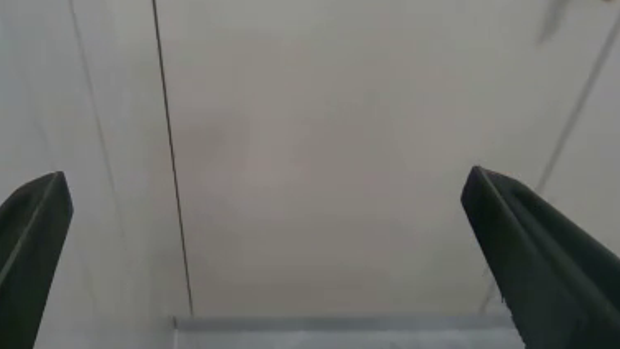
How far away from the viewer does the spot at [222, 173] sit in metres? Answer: ~0.593 m
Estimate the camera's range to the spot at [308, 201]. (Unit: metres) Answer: ~0.629 m
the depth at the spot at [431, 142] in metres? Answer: ~0.569 m
